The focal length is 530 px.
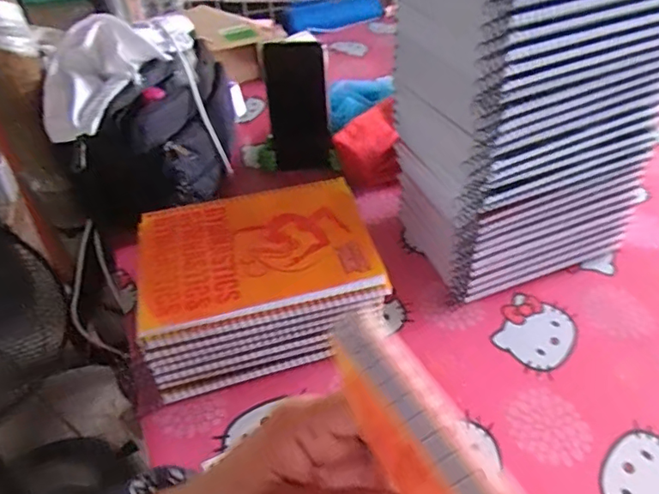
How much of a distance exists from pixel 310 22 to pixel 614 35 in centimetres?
76.9

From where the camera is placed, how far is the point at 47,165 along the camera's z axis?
660mm

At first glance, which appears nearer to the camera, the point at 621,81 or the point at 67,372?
the point at 621,81

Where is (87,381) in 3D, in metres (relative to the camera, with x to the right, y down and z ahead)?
(-0.659, 0.367, 1.494)

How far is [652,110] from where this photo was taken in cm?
45.3

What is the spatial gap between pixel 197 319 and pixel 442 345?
22.0cm

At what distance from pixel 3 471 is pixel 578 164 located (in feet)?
4.909

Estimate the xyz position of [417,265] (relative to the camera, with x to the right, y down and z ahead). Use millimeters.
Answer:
(96, 20, 569)

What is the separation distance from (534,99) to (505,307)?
21.5 cm

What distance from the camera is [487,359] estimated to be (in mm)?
473

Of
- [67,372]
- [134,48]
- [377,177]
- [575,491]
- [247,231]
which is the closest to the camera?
[575,491]

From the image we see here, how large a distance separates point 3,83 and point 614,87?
1.841ft

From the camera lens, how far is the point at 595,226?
0.517m

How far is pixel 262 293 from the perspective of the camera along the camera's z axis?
439 mm

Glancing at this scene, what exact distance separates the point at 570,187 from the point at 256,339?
31.0 centimetres

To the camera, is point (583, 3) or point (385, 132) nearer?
point (583, 3)

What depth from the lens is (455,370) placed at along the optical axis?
46.5cm

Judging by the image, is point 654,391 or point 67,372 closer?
point 654,391

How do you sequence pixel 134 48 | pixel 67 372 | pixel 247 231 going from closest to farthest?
1. pixel 247 231
2. pixel 134 48
3. pixel 67 372

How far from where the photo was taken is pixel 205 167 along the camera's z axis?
0.612 m

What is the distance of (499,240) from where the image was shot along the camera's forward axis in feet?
1.565

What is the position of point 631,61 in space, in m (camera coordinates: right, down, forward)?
(0.242, -0.149, 0.406)

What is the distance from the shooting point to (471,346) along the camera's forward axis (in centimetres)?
48.4
